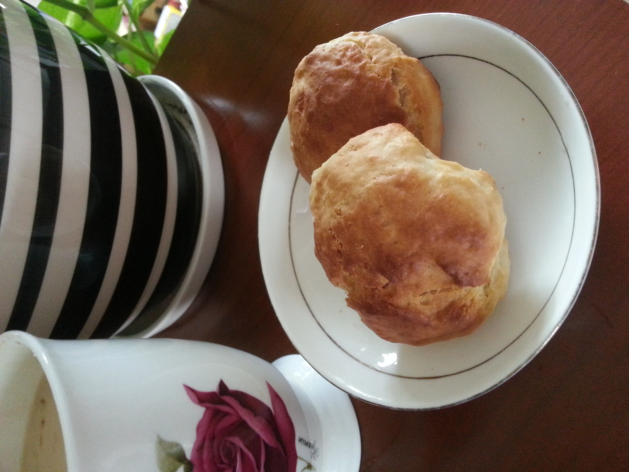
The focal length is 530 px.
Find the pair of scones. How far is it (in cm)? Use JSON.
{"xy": [393, 194], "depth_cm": 18.9}
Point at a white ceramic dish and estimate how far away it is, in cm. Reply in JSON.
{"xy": [529, 183], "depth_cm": 20.6}
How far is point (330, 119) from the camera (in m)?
0.227
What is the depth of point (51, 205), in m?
0.190
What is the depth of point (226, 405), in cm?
19.0
